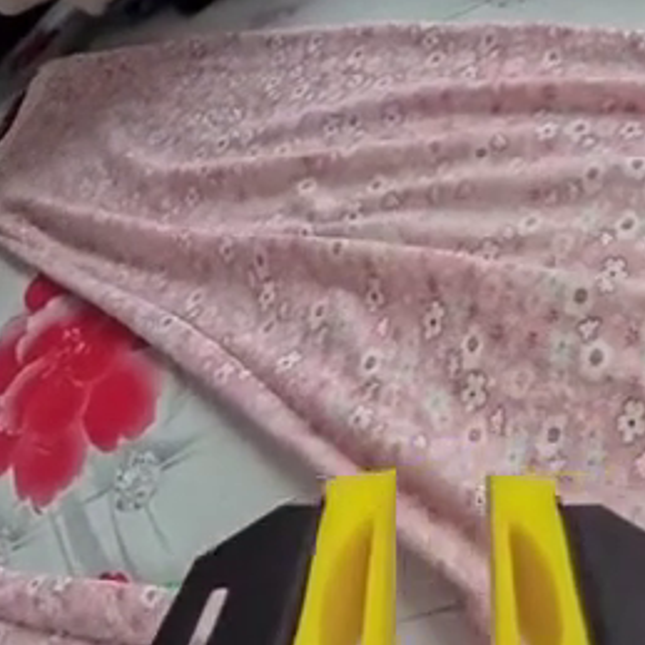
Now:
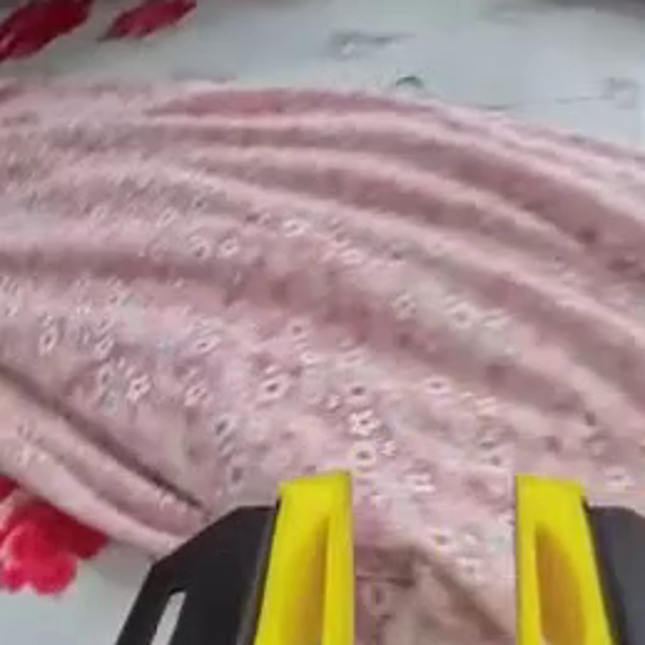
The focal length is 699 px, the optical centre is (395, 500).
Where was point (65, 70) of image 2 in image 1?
[70, 155]
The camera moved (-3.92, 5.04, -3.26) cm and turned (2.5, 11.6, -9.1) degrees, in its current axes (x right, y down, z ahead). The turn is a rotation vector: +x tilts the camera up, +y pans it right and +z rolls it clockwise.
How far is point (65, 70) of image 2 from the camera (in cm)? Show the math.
Same point in image 1: (70, 155)
Lens distortion: too large to triangulate
Estimated depth ≈ 47.8 cm
